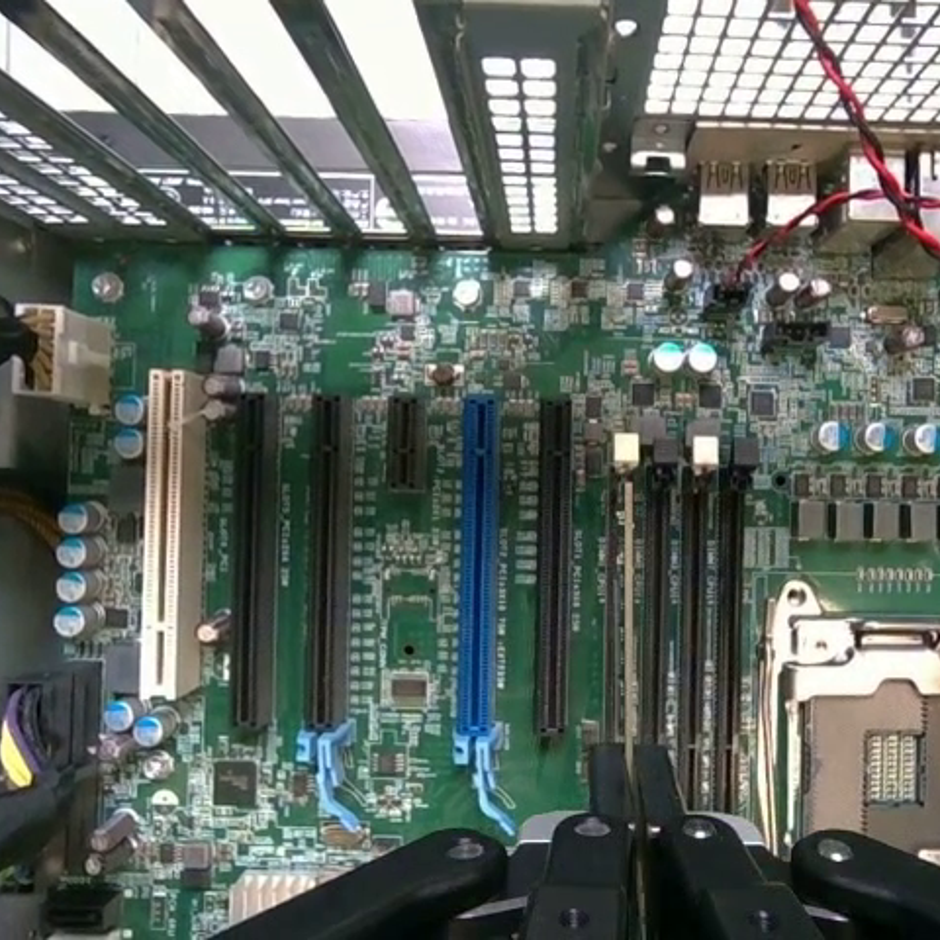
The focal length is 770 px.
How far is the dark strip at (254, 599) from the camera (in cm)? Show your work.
Real span ≈ 8.9 cm
Edge pixels: (252, 729), (258, 394)
Apparent span = √((258 - 252)² + (729 - 394)²) = 335 px
Depth = focal length × real span / apparent span = 770 × 8.9 / 335 = 20.5 cm
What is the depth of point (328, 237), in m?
0.214
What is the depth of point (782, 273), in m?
0.219
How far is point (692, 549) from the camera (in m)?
0.215
